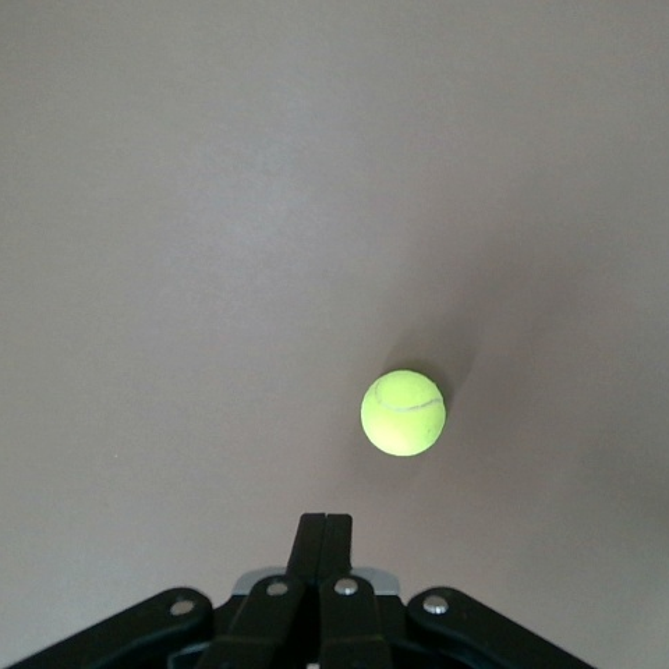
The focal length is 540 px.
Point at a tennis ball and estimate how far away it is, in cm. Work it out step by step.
Pixel: (403, 413)
Edges: (360, 413), (446, 413)
Apparent size = 446 − 360 = 86 px
Real size ≈ 6.9 cm
Distance = focal length × real size / apparent size = 540 × 6.9 / 86 = 43.3 cm
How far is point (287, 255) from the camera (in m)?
0.43
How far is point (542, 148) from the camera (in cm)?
42.3
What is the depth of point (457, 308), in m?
0.45
